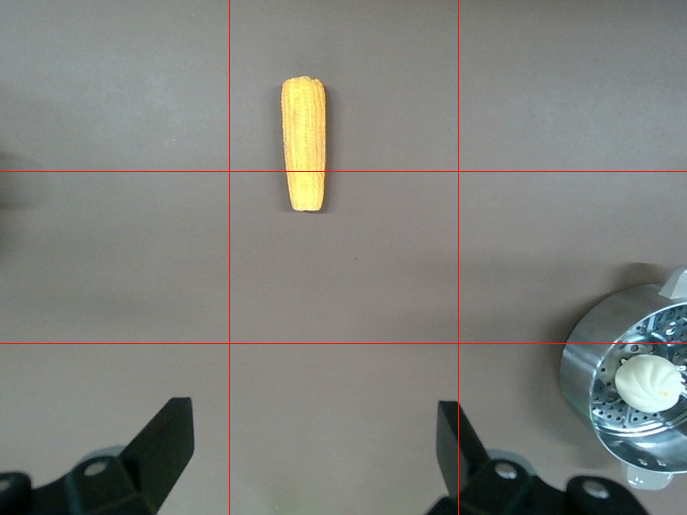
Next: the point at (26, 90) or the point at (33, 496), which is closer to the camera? The nearer to the camera, of the point at (26, 90) and the point at (33, 496), is the point at (33, 496).
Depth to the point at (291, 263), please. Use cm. The distance from the camera to the point at (291, 263) is 55.8 cm.
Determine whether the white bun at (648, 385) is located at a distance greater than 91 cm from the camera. No
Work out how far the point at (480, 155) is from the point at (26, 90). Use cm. The segment joining the point at (480, 155) and the point at (26, 90) has a length of 57.1 cm.
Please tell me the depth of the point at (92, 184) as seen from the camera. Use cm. The point at (92, 184) lies at roughly 53.4 cm from the camera.
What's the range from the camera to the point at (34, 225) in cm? The distance between the lens and the point at (34, 225) is 54.5 cm.
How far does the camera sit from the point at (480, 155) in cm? The distance between the lens and the point at (480, 155) is 52.8 cm.
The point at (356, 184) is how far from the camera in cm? The point at (356, 184) is at a depth of 53.5 cm.
